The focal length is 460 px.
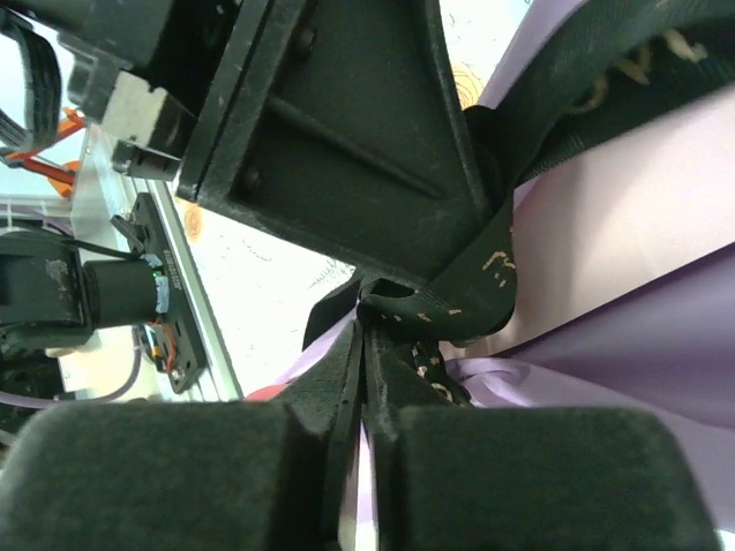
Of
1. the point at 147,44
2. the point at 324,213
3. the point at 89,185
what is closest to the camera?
the point at 147,44

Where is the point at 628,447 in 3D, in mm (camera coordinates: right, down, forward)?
(19, 12, 32)

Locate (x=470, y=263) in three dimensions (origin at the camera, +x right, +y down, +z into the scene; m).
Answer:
(0.025, -0.003, 0.110)

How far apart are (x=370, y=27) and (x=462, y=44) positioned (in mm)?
116

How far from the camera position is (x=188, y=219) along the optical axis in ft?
1.306

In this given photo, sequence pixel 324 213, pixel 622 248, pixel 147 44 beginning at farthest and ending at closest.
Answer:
pixel 622 248 > pixel 324 213 > pixel 147 44

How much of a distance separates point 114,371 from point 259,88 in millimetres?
613

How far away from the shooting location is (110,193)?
21.69 inches

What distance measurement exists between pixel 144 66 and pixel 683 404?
0.542 ft

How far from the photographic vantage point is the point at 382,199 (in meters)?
0.103

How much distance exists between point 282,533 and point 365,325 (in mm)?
105

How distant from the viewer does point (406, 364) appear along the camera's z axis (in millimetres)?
104

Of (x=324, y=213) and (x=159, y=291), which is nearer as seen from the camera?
(x=324, y=213)

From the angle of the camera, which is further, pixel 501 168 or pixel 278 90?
pixel 501 168

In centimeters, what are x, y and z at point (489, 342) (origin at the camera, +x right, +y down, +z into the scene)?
(5.0, 2.8, 18.7)

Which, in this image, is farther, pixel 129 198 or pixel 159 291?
pixel 129 198

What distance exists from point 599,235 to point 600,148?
3.0 centimetres

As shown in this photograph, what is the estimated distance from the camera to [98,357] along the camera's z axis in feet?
2.097

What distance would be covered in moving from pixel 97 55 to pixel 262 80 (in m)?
0.027

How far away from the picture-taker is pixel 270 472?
3.2 cm

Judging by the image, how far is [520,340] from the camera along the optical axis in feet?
0.585

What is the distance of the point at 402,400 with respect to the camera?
8.3cm

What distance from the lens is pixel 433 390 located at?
0.090 metres
